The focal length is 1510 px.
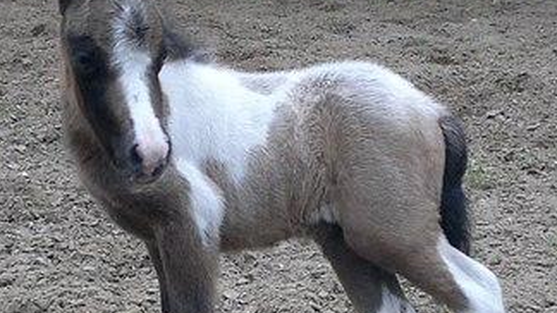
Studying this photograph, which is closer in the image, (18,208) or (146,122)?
(146,122)

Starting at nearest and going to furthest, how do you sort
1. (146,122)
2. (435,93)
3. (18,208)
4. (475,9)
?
(146,122)
(18,208)
(435,93)
(475,9)

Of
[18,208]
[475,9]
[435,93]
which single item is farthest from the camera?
[475,9]

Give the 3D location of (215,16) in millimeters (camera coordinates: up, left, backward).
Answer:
(871, 391, -9448)

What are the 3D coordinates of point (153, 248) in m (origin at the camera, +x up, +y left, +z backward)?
(-0.27, 0.37, -4.43)

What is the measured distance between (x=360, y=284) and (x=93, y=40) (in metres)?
1.09

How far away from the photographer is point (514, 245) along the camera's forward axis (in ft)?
19.9

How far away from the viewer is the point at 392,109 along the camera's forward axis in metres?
4.41

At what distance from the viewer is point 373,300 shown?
176 inches

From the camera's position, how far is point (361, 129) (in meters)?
4.36

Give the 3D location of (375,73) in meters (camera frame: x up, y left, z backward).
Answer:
(0.25, -0.29, -4.56)

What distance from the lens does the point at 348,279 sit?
14.8 feet

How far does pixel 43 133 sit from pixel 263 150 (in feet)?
10.7

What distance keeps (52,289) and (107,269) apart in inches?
13.1

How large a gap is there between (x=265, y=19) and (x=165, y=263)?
17.3 ft

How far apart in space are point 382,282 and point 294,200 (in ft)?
1.24

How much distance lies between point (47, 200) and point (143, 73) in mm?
2680

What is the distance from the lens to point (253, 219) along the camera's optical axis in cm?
438

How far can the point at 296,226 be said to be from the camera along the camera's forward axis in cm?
442

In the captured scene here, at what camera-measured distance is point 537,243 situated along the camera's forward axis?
6067mm

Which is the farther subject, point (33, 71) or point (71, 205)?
point (33, 71)

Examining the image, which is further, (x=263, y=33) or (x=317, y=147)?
(x=263, y=33)

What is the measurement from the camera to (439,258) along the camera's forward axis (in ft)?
14.0
